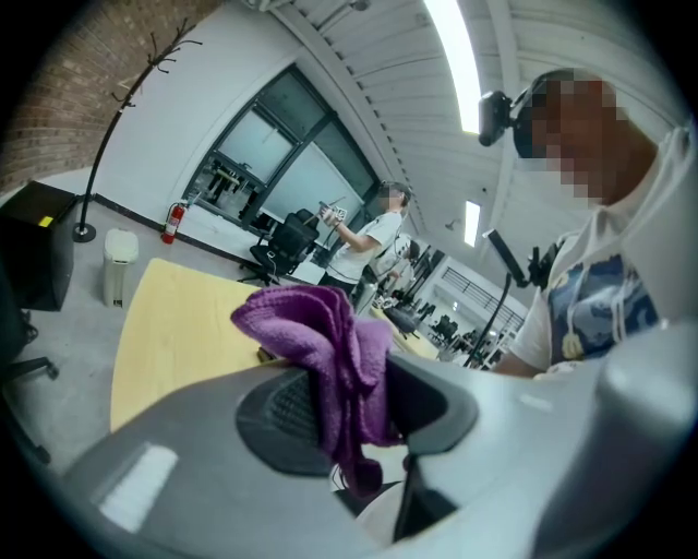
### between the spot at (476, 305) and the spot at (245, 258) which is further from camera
the spot at (476, 305)

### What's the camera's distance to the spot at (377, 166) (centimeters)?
about 258 cm

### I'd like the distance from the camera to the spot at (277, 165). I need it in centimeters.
about 185 cm

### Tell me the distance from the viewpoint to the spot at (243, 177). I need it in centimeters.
about 167 cm

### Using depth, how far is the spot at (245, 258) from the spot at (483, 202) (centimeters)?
about 344 cm

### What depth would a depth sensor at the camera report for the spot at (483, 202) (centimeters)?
about 186 cm

